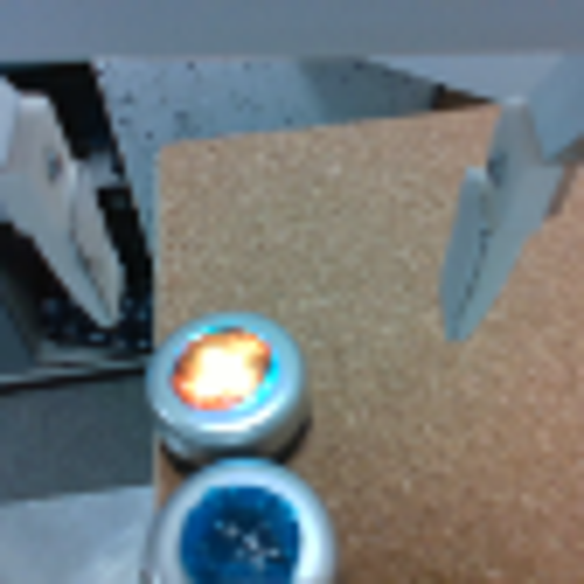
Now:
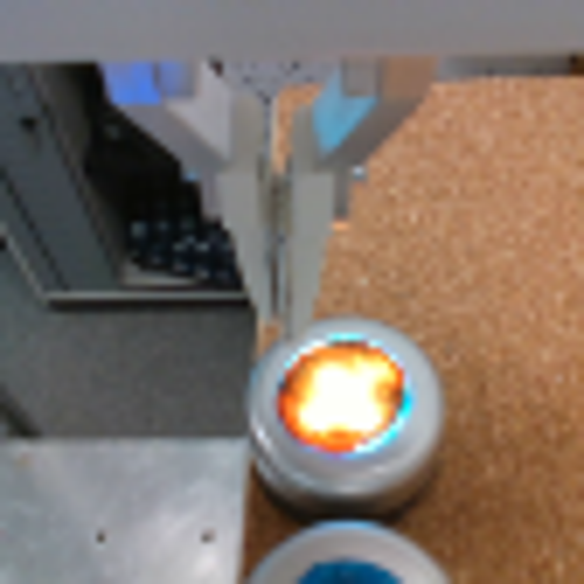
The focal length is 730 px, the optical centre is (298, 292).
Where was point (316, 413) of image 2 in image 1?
[203, 384]
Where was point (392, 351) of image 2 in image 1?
[260, 332]
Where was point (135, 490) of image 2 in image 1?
[67, 543]
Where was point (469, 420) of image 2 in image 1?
[331, 385]
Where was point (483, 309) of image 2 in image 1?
[338, 301]
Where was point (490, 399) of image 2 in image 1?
[346, 367]
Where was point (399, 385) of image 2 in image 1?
[267, 356]
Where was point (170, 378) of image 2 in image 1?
[96, 451]
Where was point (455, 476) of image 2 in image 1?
[323, 429]
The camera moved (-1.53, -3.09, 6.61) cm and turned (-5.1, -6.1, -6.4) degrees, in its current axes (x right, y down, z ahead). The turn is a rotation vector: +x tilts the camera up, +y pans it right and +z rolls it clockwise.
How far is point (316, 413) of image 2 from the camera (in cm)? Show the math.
In image 1: (203, 384)
Lens distortion: small
With the camera's turn undone = (203, 384) rotated by (5.1, 6.1, 6.4) degrees = (276, 311)
Shift in y = 311 - 413 = -102 px
Pixels from centre = 311 - 292 = 19 px
Depth = (focal length * move down - pixels from centre * move ahead) / shift = (730 * (-3.09) - 19 * 6.61) / (-102) = (-2255.7 - 125.59) / (-102) = -2381.29 / (-102) = 23.3 cm
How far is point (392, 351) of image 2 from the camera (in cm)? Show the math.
In image 1: (260, 332)
Lens distortion: small
With the camera's turn undone = (260, 332) rotated by (5.1, 6.1, 6.4) degrees = (337, 267)
Shift in y = 267 - 351 = -84 px
Pixels from centre = 267 - 292 = -25 px
Depth = (focal length * move down - pixels from centre * move ahead) / shift = (730 * (-3.09) - (-25) * 6.61) / (-84) = (-2255.7 - (-165.25)) / (-84) = -2090.45 / (-84) = 24.9 cm
